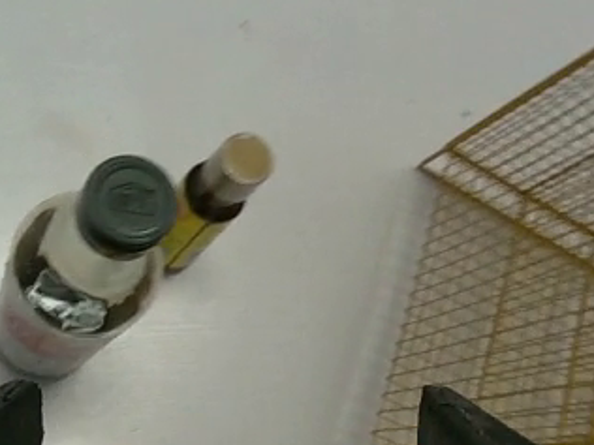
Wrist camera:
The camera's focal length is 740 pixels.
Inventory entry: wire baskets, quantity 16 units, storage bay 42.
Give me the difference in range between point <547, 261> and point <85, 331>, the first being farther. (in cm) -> 34.1 centimeters
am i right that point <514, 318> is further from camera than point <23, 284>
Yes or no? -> yes
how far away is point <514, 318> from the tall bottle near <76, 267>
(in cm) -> 43.2 centimeters
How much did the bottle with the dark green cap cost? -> The photo can't tell me what that bottle cost.
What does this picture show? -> It shows a pale surface with a dark-capped bottle standing in a cup-like container, a smaller bottle with a yellow label beside it, and a gold-colored wire basket on the right.
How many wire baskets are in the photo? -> There is one wire basket.
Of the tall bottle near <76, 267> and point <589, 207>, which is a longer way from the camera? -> point <589, 207>
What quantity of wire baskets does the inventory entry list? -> The entry lists 16 units.
